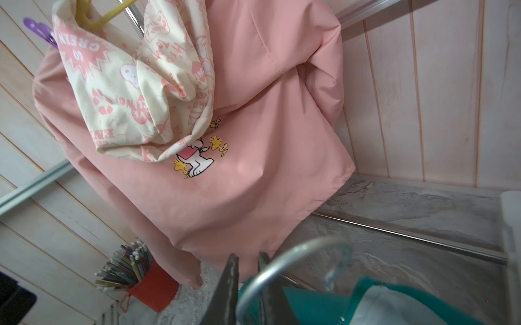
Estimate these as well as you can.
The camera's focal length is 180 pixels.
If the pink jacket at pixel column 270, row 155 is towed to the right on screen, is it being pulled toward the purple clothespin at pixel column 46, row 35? no
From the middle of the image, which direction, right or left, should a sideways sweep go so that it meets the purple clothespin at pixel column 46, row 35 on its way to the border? left
